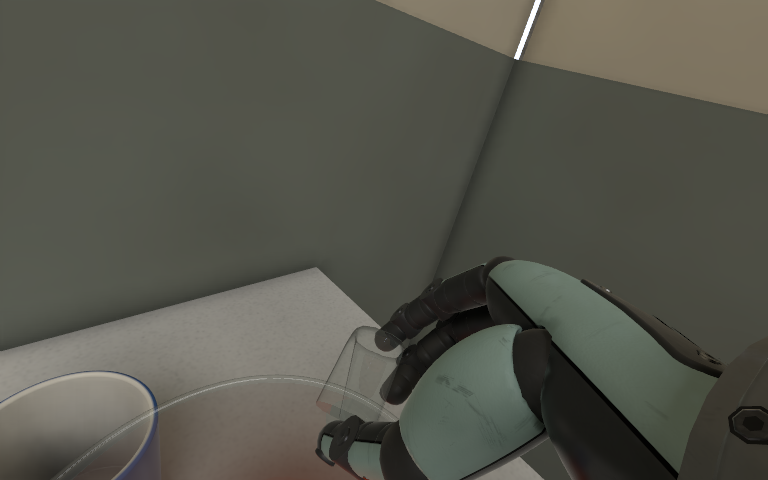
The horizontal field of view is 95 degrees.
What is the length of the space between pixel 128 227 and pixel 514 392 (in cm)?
36.0

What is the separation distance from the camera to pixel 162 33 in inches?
10.52

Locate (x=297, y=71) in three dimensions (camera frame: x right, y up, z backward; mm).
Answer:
(-87, 169, -354)

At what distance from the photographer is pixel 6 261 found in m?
0.270

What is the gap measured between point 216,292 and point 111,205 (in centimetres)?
15.4

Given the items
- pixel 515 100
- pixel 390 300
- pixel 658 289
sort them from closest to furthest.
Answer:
pixel 658 289
pixel 515 100
pixel 390 300

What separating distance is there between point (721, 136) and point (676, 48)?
129 millimetres

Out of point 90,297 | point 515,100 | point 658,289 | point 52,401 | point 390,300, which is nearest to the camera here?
point 52,401

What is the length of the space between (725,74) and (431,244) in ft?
1.597

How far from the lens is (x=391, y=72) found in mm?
436

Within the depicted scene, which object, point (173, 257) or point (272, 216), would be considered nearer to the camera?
point (173, 257)

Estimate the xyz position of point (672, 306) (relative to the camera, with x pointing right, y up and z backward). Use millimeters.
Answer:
(418, -96, -510)

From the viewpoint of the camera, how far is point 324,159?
16.97 inches

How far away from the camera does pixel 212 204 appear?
1.185 feet

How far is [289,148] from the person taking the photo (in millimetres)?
390

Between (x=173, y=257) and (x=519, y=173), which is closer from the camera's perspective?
(x=173, y=257)

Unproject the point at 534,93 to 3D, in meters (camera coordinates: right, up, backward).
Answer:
(0.254, 0.247, -0.593)

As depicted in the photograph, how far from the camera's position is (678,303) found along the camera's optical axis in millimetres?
504

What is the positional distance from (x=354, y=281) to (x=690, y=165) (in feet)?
1.670

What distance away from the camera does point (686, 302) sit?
0.498 m

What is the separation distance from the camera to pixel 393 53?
424 mm

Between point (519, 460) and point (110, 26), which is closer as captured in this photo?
point (110, 26)

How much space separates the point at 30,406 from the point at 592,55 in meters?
0.709
